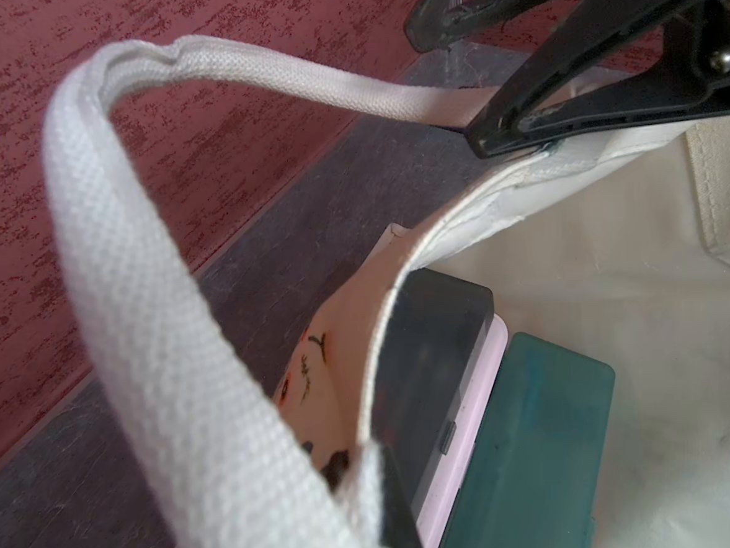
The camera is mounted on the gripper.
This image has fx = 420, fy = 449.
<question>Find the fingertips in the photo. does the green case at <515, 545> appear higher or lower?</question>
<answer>The green case at <515, 545> is lower in the photo.</answer>
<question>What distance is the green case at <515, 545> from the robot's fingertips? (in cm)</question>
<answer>The fingertips are 20.1 centimetres from the green case at <515, 545>.</answer>
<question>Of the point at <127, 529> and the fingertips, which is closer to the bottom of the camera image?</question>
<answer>The point at <127, 529> is closer to the bottom edge than the fingertips.</answer>
